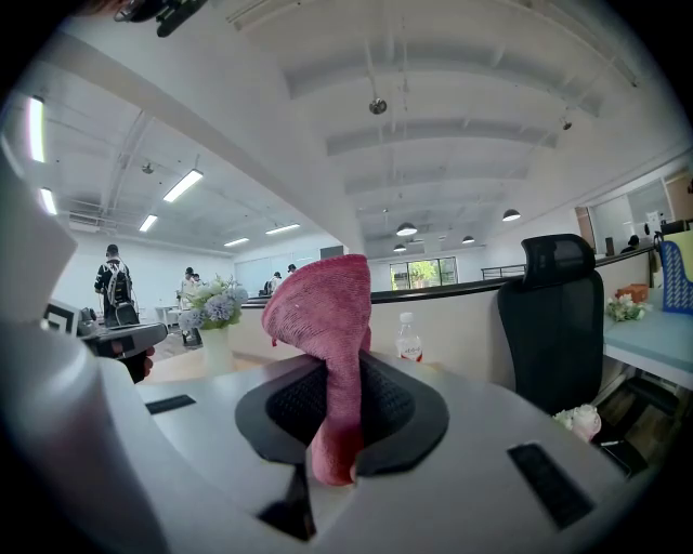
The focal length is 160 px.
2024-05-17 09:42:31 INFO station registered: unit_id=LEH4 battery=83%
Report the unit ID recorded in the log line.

LEH4

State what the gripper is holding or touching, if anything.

a pink cloth

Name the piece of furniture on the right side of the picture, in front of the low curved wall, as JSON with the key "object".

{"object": "black office chair"}

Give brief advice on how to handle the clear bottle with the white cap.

grip its body gently, keep it upright

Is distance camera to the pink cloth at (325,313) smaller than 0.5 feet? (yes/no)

yes

